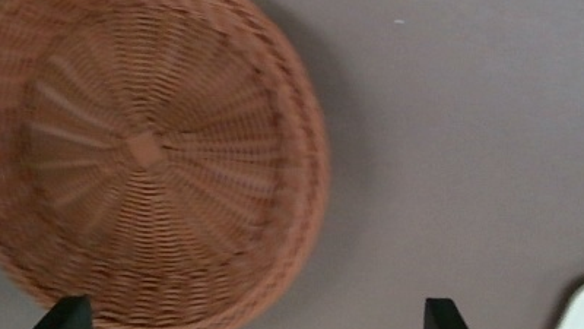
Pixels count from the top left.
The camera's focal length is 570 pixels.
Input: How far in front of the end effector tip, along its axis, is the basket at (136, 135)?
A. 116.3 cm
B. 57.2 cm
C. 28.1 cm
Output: C.
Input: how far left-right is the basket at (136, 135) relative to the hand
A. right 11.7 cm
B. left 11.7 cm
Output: B.
